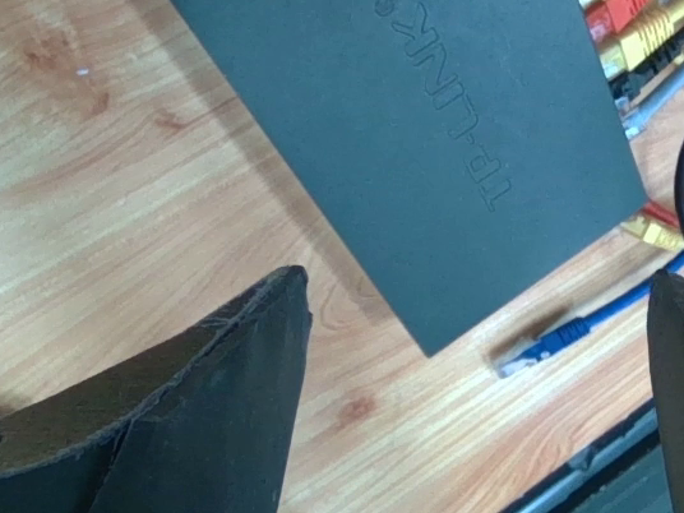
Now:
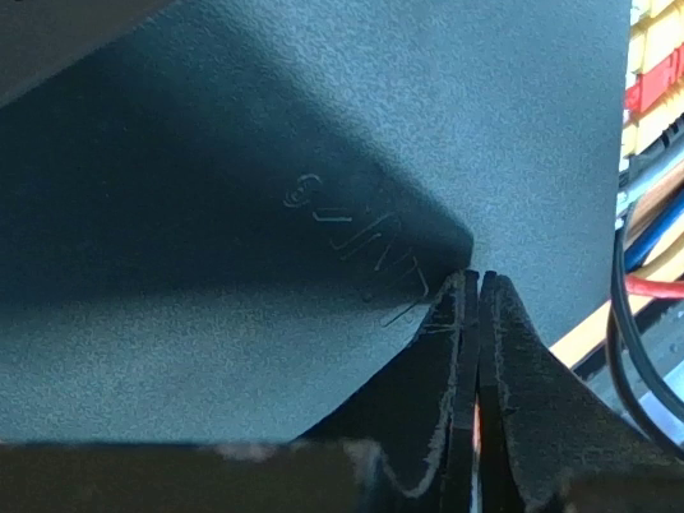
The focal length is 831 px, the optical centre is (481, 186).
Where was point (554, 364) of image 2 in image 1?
on the gripper
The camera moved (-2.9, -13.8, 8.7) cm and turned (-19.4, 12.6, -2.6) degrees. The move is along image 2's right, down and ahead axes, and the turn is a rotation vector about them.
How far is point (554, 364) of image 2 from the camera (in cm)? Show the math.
Match in image 1: it moves with the camera, so can't triangulate
Depth by eye ≈ 10.0 cm
